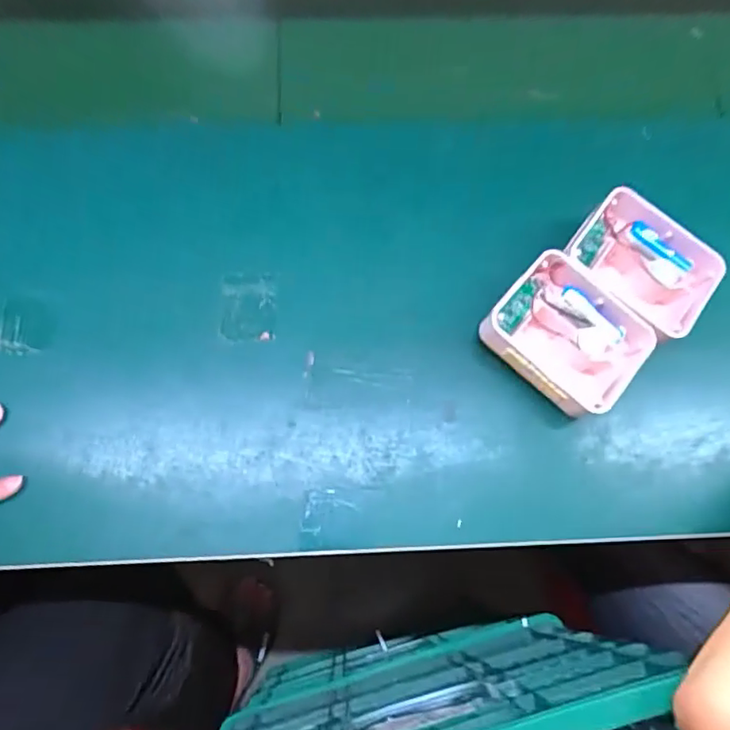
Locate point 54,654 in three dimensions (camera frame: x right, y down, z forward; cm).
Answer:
(-38.5, 35.9, 69.6)

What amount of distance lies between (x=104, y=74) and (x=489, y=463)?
61.4 centimetres

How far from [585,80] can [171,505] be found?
1.976ft

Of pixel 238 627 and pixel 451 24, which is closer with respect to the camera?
pixel 451 24

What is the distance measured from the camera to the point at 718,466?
0.50 m

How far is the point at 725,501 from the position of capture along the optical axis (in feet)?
1.61

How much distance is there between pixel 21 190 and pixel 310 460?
1.507 feet

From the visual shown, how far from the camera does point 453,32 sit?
628 mm

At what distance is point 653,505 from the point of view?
491mm

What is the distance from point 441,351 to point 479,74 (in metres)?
0.33

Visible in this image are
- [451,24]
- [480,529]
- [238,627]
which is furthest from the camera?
[238,627]

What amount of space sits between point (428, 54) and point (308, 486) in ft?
1.65

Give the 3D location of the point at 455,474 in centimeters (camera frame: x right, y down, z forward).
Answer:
(8.0, 9.6, 49.6)

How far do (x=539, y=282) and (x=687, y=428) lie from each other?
190 millimetres

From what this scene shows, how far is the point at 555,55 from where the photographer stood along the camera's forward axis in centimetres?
59.5

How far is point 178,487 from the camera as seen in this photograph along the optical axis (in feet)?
1.61

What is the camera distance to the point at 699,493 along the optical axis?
49.6cm

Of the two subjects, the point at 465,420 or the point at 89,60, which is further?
the point at 89,60

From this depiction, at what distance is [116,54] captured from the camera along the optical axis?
2.144 ft

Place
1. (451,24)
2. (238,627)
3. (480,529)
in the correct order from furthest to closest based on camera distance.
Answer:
(238,627), (451,24), (480,529)

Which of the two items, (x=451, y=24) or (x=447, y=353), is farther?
(x=451, y=24)

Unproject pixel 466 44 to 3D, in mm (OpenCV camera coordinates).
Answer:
(113, -355, 620)

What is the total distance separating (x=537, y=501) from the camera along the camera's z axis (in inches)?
19.10
